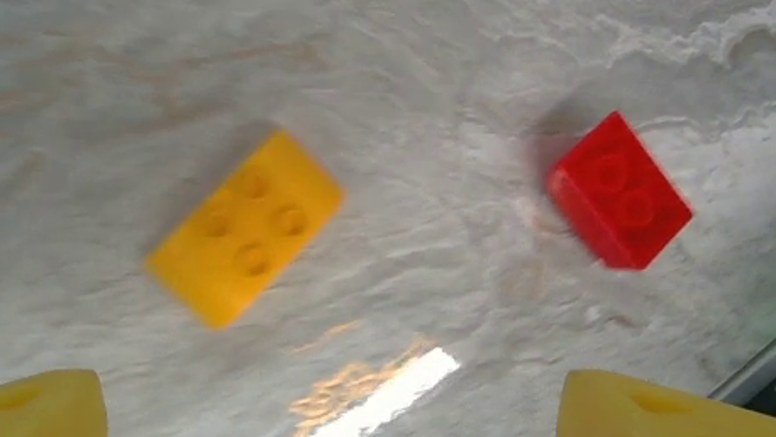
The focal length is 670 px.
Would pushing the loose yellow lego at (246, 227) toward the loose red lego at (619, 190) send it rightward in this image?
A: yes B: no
A
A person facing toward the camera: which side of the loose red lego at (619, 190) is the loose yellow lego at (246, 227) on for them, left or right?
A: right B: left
A
